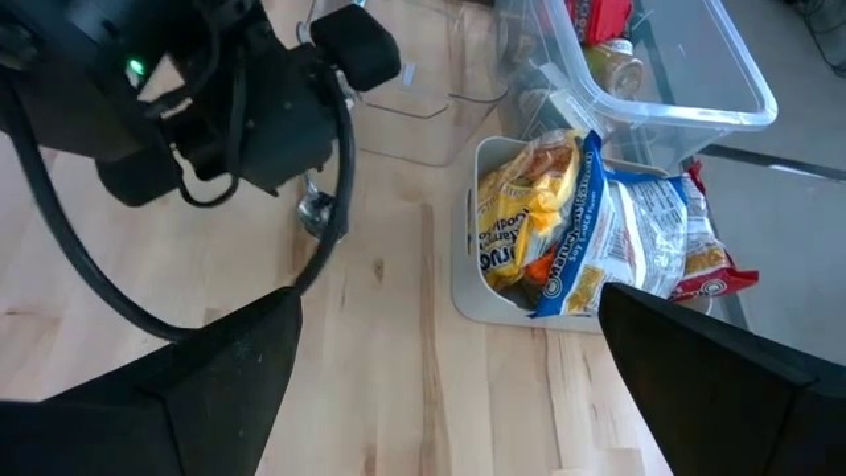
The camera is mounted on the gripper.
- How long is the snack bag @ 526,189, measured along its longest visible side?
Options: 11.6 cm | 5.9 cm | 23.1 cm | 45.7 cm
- 11.6 cm
